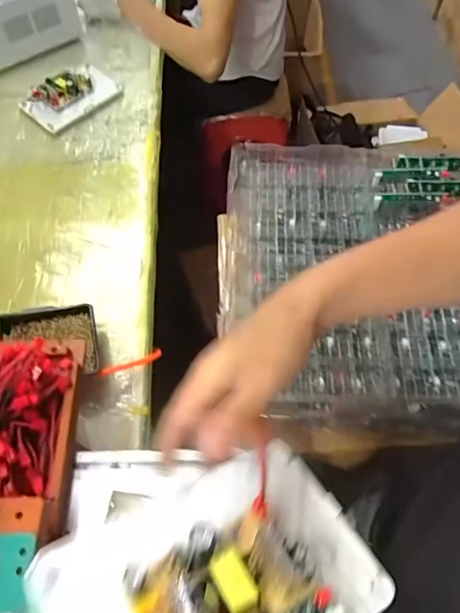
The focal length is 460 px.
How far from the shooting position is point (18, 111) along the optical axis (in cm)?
94.3

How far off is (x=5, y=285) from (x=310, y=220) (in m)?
0.51

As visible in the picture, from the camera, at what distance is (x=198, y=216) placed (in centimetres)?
130.7

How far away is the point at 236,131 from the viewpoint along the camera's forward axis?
1461mm

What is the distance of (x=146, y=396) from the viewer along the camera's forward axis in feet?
2.23

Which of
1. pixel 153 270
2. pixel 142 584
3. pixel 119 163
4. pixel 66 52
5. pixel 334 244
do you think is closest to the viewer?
pixel 142 584

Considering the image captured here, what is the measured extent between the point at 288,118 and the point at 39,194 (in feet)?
2.92

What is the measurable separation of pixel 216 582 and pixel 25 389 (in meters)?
0.31

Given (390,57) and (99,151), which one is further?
(390,57)

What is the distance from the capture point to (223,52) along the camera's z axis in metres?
1.05

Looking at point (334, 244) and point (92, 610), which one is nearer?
point (92, 610)

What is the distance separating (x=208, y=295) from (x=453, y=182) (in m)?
0.86

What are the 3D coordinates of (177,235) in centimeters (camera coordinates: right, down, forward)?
(-14.9, -19.9, 130.5)

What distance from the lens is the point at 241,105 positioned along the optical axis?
1387 millimetres

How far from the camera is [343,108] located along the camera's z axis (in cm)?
167.9

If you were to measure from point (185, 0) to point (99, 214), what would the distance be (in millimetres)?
893

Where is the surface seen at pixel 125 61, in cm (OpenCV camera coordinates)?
(-23.1, -54.4, 104.2)

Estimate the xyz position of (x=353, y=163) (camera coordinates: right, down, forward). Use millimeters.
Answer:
(180, -207, 666)

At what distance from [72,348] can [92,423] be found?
0.536 feet

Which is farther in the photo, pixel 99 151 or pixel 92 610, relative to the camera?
pixel 99 151

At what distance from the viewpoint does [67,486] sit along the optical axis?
0.47m

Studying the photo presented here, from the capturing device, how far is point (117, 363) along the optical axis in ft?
2.27

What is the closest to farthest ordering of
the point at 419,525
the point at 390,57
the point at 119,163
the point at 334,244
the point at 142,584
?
the point at 142,584 < the point at 419,525 < the point at 334,244 < the point at 119,163 < the point at 390,57
